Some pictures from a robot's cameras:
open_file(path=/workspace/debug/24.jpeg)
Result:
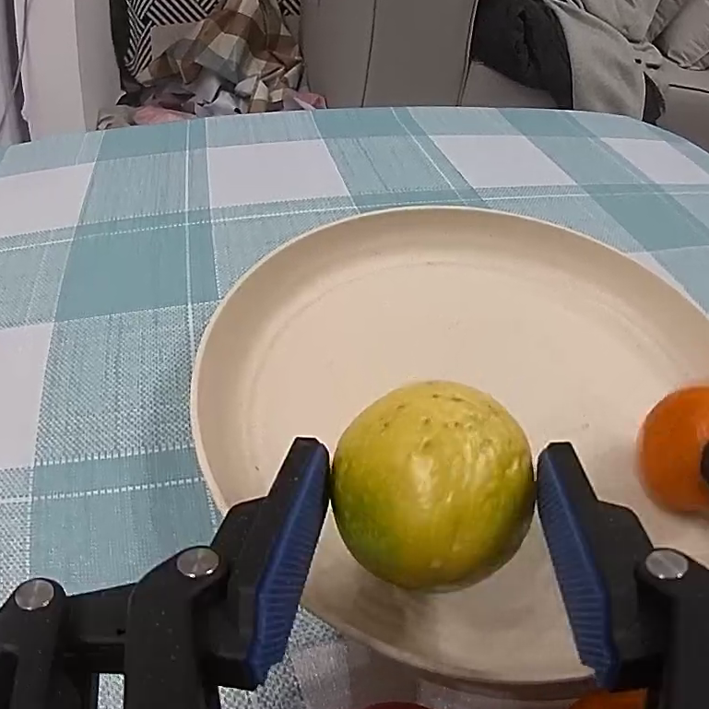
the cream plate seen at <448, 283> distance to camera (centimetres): 24
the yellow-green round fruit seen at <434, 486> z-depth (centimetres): 10
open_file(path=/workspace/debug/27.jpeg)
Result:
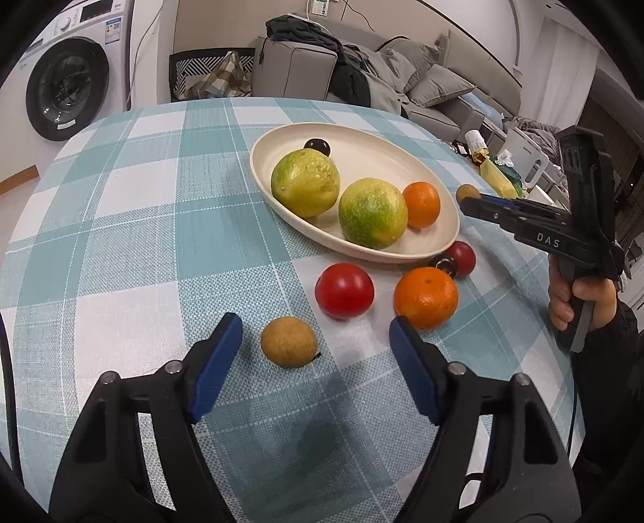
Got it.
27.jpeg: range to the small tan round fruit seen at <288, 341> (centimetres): 10
